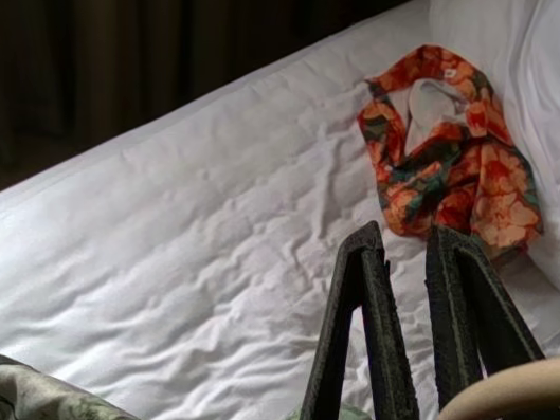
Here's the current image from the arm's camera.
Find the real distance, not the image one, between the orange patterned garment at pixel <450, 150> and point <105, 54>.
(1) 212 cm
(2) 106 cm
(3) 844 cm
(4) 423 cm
2
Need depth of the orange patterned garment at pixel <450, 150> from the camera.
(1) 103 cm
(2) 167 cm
1
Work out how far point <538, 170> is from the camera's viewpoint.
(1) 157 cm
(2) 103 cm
2
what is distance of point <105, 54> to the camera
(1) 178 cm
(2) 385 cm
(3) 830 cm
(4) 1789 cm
1
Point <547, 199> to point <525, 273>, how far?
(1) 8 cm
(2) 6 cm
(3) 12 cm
3
